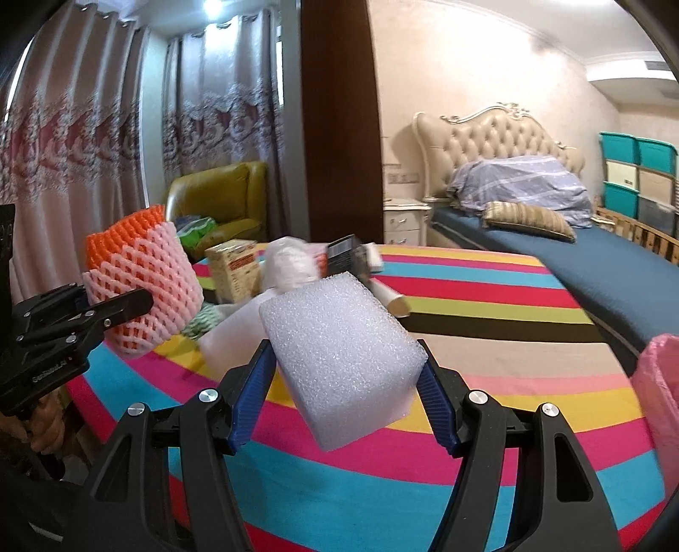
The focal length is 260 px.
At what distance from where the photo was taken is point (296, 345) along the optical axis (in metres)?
0.10

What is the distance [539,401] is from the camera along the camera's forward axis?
0.536 feet

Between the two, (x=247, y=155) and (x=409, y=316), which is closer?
(x=409, y=316)

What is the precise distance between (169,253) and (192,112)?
7.639 ft

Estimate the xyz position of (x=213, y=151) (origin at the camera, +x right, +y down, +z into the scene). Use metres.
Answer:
(-1.052, -1.053, 1.774)

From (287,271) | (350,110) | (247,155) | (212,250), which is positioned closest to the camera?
(287,271)

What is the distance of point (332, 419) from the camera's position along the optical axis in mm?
82

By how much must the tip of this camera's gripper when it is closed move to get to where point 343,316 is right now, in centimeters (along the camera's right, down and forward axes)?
(0.0, -2.2, -2.5)

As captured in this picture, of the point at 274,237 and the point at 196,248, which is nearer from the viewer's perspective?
the point at 196,248

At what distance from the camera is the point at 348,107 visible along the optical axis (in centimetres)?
75.4

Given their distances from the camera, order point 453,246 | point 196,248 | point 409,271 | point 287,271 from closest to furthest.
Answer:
1. point 287,271
2. point 409,271
3. point 196,248
4. point 453,246

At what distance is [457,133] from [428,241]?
949 millimetres

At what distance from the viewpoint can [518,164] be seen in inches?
56.58

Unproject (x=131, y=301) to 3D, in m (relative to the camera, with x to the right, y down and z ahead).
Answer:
(-0.136, 0.014, 0.129)

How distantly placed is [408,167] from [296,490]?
2.16 meters

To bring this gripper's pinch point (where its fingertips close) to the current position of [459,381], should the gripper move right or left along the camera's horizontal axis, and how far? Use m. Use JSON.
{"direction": "right", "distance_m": 0.042}

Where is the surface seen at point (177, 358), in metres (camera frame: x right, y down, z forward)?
(-0.197, 0.094, 0.259)

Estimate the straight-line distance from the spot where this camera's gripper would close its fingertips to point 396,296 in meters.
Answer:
0.17

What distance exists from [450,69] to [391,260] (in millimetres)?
2335

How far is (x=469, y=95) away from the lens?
1674 mm

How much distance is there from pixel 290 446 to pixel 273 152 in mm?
1953

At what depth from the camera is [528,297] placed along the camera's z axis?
0.32 m

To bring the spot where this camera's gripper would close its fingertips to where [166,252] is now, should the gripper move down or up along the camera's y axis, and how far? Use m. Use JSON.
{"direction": "up", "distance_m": 0.056}

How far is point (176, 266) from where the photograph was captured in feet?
0.52

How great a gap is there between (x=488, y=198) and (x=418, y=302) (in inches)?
59.69

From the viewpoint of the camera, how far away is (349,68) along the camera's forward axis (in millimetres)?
693
